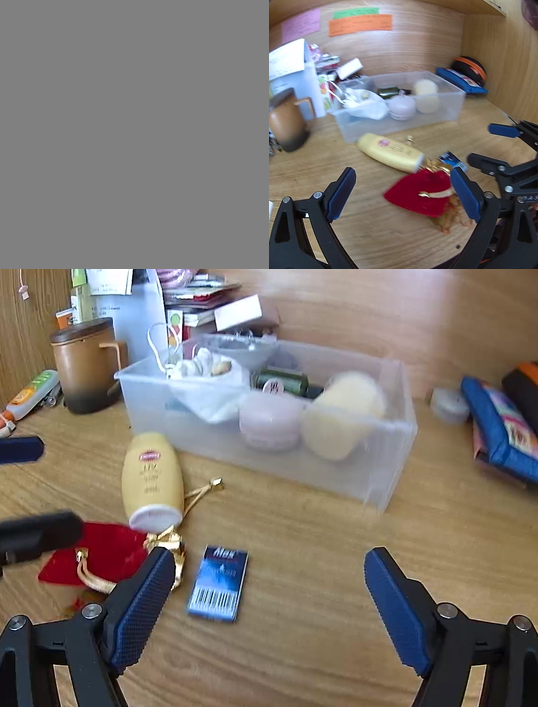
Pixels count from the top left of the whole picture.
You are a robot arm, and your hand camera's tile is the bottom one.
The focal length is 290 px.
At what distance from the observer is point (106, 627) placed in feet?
0.21

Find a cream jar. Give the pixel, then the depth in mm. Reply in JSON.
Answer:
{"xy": [344, 415], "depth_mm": 177}

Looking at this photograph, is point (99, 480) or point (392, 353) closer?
point (99, 480)

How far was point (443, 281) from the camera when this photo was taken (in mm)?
271

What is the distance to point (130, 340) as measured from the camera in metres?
0.36

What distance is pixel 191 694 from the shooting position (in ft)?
0.38

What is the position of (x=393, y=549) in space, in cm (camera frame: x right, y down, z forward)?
(8.9, 4.4, 19.0)

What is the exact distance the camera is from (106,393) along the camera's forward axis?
31.7 cm

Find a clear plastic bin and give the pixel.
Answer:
(386, 466)

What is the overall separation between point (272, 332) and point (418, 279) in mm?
241

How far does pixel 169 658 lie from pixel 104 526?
9.3 cm

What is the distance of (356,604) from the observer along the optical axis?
15.9 centimetres

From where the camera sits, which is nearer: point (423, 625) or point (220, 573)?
point (423, 625)

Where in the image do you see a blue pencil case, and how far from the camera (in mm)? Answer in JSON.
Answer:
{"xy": [508, 433], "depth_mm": 219}

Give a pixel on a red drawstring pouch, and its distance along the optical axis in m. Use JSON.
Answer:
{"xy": [106, 546], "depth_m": 0.154}

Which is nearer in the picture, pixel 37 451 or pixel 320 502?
pixel 37 451

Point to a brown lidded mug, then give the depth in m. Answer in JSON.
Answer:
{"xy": [87, 363], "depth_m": 0.277}

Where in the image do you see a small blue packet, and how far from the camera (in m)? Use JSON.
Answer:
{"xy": [220, 583], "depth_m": 0.160}

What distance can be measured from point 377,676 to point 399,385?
239 millimetres

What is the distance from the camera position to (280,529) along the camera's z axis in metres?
0.20

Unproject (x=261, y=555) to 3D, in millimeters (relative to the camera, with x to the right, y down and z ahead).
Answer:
(-5, 44, 185)

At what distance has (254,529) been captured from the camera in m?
0.20

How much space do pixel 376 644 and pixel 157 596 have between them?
12.2cm
